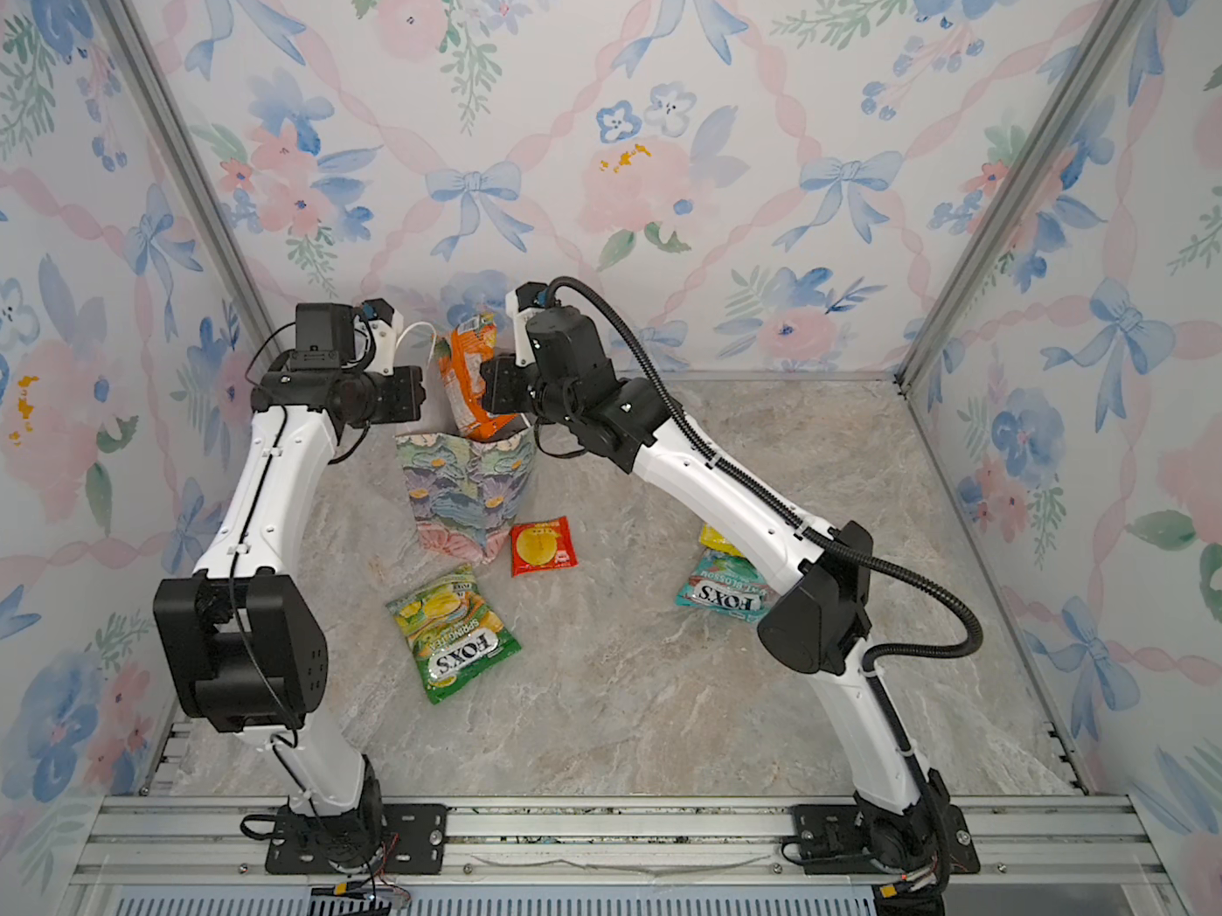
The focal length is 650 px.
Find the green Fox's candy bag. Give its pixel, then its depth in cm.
(456, 637), 88.2 cm
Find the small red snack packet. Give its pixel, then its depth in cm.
(539, 547), 98.9 cm
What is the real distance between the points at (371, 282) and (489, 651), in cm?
64.3
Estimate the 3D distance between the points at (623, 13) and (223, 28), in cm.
50.1
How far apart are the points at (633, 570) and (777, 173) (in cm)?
62.8
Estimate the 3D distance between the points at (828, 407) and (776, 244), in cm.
32.3
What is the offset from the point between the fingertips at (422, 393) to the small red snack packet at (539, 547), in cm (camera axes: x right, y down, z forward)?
15.3, 22.4, 11.5
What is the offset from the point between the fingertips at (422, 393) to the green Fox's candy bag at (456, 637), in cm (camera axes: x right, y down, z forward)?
4.4, 32.9, 0.9
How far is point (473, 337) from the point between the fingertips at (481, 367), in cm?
3.9
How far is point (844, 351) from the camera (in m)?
1.24
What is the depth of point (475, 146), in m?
0.94
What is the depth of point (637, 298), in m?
1.14
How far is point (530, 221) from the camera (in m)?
1.03
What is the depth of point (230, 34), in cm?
82.0
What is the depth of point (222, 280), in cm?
105.9
